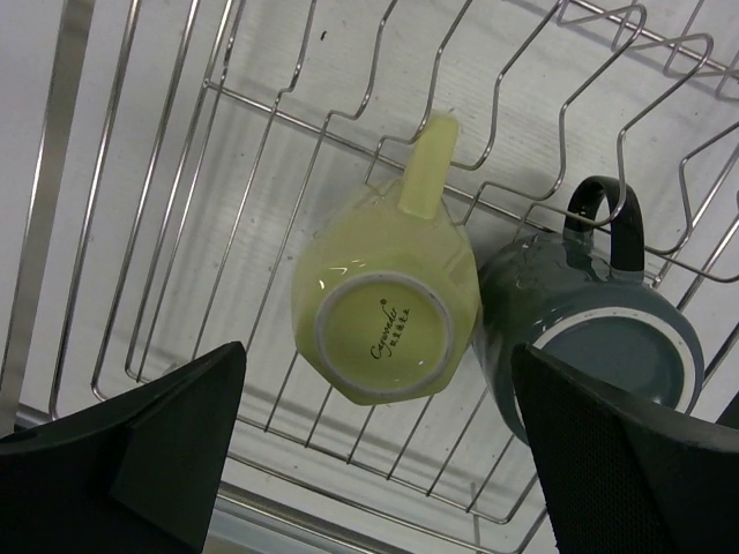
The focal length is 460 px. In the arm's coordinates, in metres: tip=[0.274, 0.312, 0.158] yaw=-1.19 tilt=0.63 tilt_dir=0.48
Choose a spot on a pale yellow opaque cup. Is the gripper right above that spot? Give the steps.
Pale yellow opaque cup: at (386, 291)
Spot straight below the gripper: (375, 333)
Error right in the image ≈ 0.004 m
Error up in the image ≈ 0.015 m
Image right, in the arm's axes = (cos(yaw), sin(yaw)) = (cos(-1.19), sin(-1.19)) = (0.372, -0.928)
Image up, in the arm's axes = (-sin(yaw), cos(yaw)) = (0.928, 0.372)
Move = error right × image right + error up × image up = 0.004 × (0.372, -0.928) + 0.015 × (0.928, 0.372) = (0.015, 0.002) m
Target = tip + move = (0.274, 0.312) + (0.015, 0.002) = (0.289, 0.314) m
Distance to move = √(0.015² + 0.002²) = 0.015 m
Lined up (within 0.02 m)? 0.015 < 0.02, so yes
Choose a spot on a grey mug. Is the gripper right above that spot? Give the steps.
Grey mug: at (568, 300)
Spot straight below the gripper: (375, 333)
Error right in the image ≈ 0.072 m
Error up in the image ≈ 0.006 m
Image right, in the arm's axes = (cos(yaw), sin(yaw)) = (cos(-1.19), sin(-1.19)) = (0.372, -0.928)
Image up, in the arm's axes = (-sin(yaw), cos(yaw)) = (0.928, 0.372)
Move = error right × image right + error up × image up = 0.072 × (0.372, -0.928) + 0.006 × (0.928, 0.372) = (0.032, -0.065) m
Target = tip + move = (0.274, 0.312) + (0.032, -0.065) = (0.306, 0.247) m
Distance to move = √(0.032² + (-0.065)²) = 0.072 m
Lined up (within 0.02 m)? 0.072 ≥ 0.02, so no
